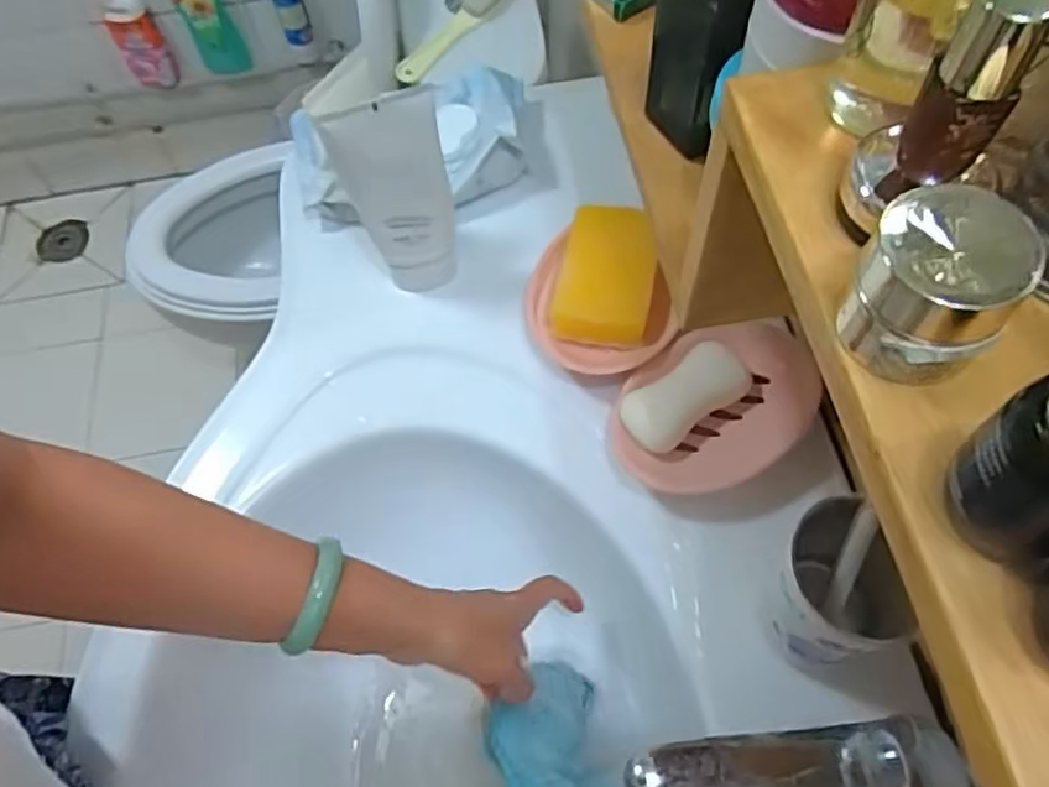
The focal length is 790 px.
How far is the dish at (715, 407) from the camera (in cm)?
54.1
